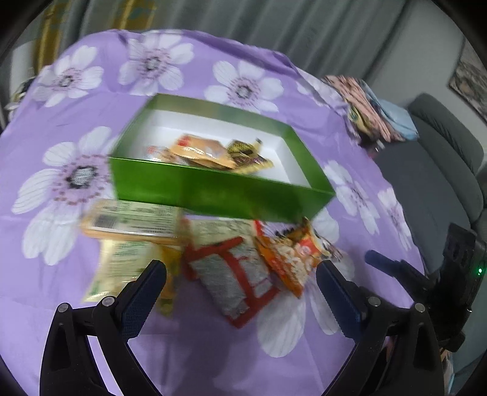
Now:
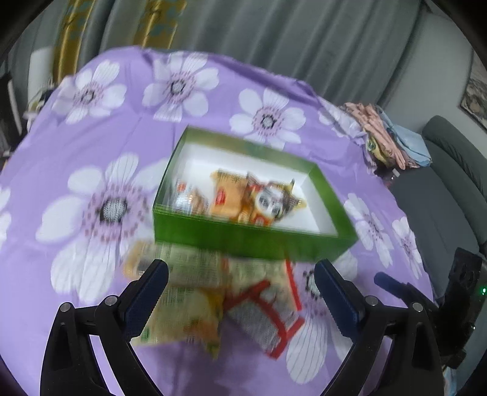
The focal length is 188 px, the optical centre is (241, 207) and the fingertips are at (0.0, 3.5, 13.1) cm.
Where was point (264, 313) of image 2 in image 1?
[227, 270]
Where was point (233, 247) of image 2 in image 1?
[197, 200]
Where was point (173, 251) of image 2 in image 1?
[133, 205]
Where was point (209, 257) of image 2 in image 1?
[169, 208]
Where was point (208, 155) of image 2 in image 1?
[177, 120]
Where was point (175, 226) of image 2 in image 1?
[136, 179]
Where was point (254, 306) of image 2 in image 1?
[218, 264]
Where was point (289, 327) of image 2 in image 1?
[261, 293]
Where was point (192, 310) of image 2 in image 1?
[143, 263]
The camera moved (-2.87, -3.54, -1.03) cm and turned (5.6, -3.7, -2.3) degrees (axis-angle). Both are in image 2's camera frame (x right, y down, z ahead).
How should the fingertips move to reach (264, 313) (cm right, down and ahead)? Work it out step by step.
Match in image 1: (227, 270)
Lens distortion: too large to triangulate
Depth ~ 17.0 cm
Right of the camera ~ 2.3 cm
Down from the camera ~ 10.8 cm
Offset = (right, down, depth) - fingertips = (2.3, 10.8, 17.0) - (0.0, 3.5, 13.1) = (2.3, 7.3, 3.9) cm
Would closing now pinch that exact spot? no
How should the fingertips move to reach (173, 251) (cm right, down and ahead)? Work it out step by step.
Match in image 1: (133, 205)
Lens distortion: too large to triangulate
Depth ~ 18.7 cm
Right of the camera ~ -7.3 cm
Down from the camera ~ 4.6 cm
Offset = (right, down, depth) - fingertips = (-7.3, 4.6, 18.7) - (0.0, 3.5, 13.1) = (-7.3, 1.1, 5.6) cm
Would closing now pinch that exact spot? no
